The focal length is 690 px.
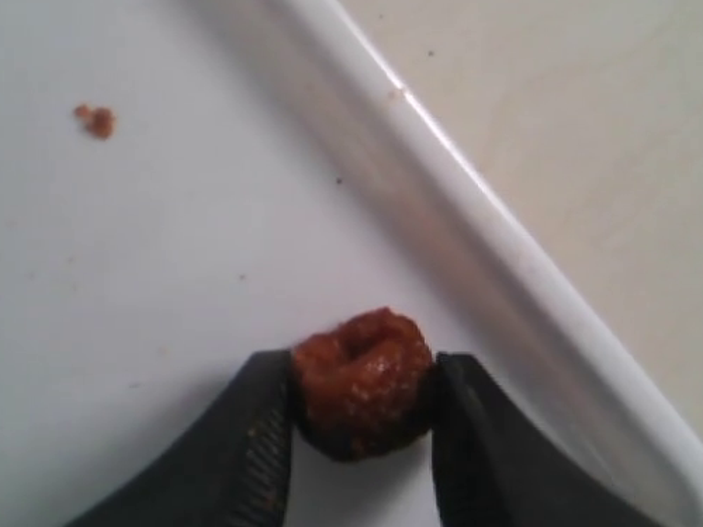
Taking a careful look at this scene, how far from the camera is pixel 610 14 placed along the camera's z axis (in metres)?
0.12

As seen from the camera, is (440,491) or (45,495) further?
(45,495)

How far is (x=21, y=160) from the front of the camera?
0.407 ft

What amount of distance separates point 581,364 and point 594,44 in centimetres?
5.8

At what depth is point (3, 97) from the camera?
122mm

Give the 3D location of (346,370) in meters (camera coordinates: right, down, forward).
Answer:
(-0.001, 0.017, 0.113)

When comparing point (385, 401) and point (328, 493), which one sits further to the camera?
point (328, 493)

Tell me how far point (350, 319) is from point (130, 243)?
0.04 metres

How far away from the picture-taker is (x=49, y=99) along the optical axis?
122 millimetres

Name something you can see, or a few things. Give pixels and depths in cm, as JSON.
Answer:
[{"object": "white tray", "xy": [475, 215], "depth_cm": 12.3}]

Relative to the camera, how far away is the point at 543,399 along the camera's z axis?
0.13 meters

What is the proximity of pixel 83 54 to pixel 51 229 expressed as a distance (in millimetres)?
32

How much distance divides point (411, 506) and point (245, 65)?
89mm

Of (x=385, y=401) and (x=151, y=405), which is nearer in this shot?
(x=385, y=401)

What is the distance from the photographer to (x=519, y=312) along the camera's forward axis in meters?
0.13

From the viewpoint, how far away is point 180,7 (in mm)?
119

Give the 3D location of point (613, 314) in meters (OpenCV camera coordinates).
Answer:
(0.049, 0.009, 0.131)

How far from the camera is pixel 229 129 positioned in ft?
0.40
